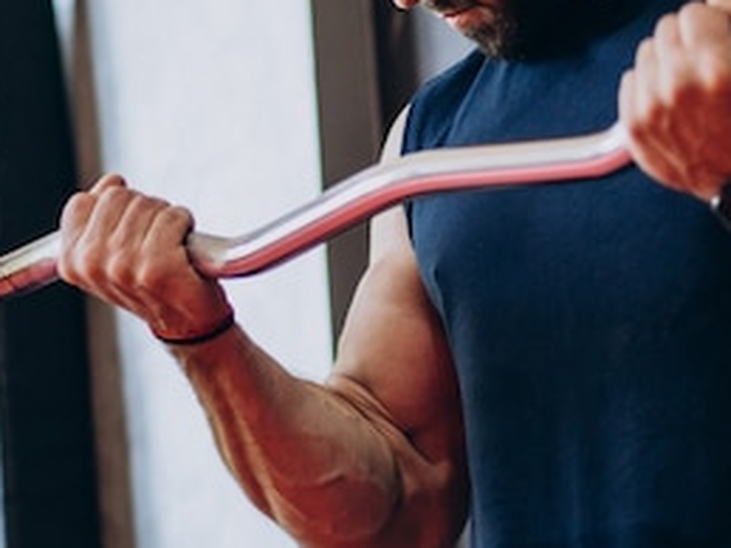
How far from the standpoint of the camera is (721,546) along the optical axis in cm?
106

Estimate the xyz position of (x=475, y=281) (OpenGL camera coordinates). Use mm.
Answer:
(87, -5, -1221)

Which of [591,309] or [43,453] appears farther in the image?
[43,453]

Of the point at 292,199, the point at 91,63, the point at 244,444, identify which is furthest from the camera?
the point at 91,63

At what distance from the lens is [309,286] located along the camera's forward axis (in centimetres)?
175

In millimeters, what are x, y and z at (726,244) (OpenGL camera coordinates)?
(255, 21, -1086)

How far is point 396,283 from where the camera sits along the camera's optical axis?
4.59ft

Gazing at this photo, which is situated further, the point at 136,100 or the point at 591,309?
the point at 136,100

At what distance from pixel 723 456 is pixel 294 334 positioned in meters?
0.78

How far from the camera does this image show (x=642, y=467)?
1.10 meters

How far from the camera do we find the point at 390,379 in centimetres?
138

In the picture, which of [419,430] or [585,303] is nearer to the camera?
[585,303]

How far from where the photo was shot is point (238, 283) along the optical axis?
186cm

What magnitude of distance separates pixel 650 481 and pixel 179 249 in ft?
1.27

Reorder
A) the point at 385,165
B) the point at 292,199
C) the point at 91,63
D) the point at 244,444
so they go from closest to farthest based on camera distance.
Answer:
the point at 385,165 < the point at 244,444 < the point at 292,199 < the point at 91,63

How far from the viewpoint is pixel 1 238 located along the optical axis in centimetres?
201

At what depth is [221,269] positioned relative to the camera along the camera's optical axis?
1157 mm

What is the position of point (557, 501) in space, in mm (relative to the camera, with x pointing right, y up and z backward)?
(143, -168, -1160)

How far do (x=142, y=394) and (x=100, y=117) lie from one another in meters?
0.38

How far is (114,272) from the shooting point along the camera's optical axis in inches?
46.4

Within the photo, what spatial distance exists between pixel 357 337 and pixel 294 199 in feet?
1.35

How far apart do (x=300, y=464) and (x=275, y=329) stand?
1.73 feet

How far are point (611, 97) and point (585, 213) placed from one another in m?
0.10
